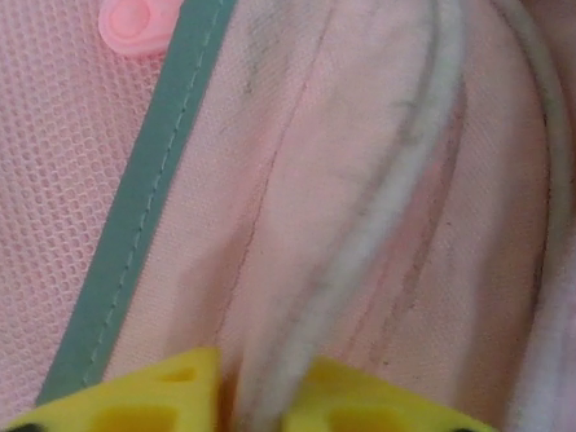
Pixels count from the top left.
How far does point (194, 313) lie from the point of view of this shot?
It's about 101 mm away.
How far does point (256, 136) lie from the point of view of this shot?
It's about 102 mm away.
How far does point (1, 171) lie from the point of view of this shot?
It's about 109 mm away.
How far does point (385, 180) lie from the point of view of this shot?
It's about 73 mm away.
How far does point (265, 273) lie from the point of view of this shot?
It's about 79 mm away.
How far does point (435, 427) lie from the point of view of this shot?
It's about 67 mm away.
